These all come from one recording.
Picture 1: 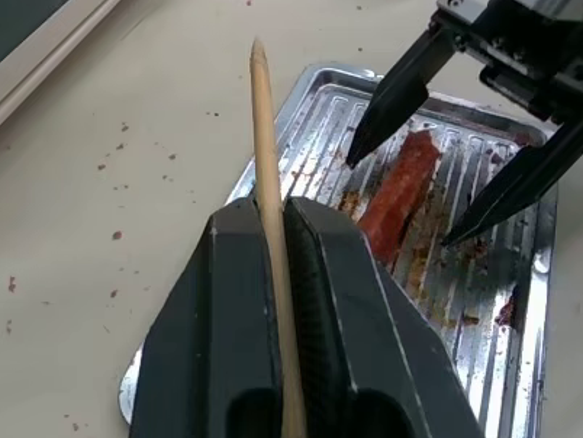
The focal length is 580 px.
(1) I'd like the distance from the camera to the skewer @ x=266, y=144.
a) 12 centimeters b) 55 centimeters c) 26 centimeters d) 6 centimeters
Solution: a
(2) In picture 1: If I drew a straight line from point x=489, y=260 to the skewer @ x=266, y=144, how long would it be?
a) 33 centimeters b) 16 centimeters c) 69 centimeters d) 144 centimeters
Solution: b
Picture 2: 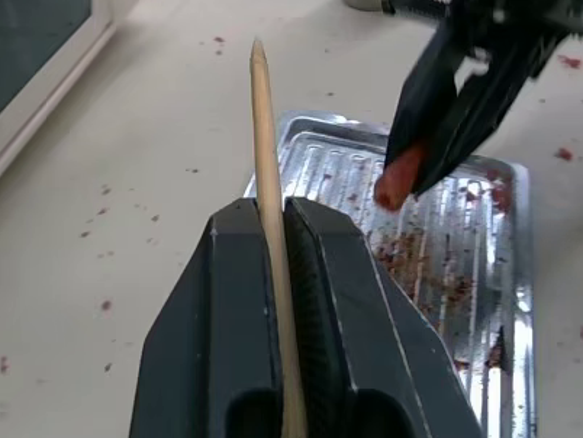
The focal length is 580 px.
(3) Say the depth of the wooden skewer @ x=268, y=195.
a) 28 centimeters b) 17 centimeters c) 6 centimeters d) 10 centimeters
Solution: d
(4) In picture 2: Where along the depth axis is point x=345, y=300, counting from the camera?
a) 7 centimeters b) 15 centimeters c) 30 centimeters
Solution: a
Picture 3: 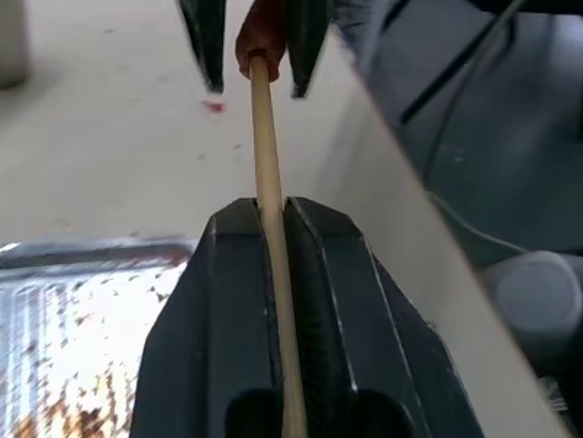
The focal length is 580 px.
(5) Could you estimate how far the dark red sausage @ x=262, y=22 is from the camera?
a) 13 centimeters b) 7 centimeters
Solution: a
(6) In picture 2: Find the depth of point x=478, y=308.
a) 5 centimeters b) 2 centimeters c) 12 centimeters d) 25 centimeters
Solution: d
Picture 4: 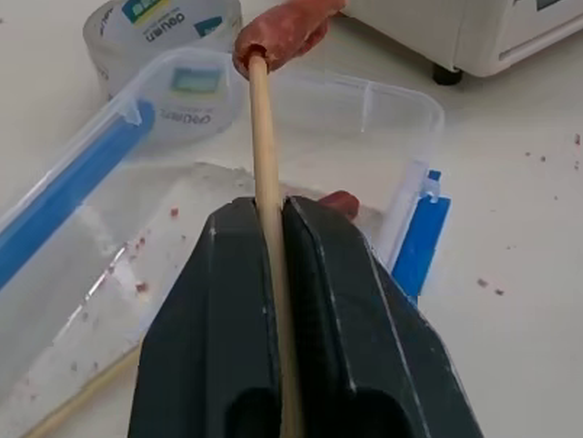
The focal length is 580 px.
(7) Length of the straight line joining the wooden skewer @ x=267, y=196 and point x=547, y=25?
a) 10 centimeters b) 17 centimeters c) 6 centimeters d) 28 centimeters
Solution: d
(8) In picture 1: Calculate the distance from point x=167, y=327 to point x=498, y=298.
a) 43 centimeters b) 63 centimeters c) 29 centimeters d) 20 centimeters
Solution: d
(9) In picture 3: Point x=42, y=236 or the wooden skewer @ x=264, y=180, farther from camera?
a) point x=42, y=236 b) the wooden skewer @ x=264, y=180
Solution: a
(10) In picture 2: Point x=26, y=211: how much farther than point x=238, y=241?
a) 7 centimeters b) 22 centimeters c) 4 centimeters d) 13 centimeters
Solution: b
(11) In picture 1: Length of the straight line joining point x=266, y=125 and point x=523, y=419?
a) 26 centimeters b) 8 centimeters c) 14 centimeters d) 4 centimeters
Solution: c
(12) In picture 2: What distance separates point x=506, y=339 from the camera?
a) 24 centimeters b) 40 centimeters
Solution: a
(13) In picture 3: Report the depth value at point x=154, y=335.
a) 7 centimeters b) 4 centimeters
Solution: a
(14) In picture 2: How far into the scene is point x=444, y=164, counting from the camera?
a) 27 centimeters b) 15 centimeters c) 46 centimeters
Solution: a
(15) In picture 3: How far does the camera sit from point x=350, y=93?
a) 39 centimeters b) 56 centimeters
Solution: a
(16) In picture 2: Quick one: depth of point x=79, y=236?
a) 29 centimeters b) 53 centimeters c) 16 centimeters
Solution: a
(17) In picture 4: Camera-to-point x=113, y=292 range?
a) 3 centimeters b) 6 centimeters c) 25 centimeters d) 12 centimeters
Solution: c
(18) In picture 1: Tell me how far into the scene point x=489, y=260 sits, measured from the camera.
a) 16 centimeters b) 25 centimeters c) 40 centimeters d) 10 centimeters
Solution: b
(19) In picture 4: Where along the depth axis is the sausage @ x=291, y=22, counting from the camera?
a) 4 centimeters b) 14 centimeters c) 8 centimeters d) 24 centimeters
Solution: b
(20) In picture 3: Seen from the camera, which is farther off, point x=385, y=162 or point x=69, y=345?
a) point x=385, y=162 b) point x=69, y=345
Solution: a
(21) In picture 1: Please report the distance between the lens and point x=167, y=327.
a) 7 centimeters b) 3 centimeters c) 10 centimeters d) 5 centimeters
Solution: a
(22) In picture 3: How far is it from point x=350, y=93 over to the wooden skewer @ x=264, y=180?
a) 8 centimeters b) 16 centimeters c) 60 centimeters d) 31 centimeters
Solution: d
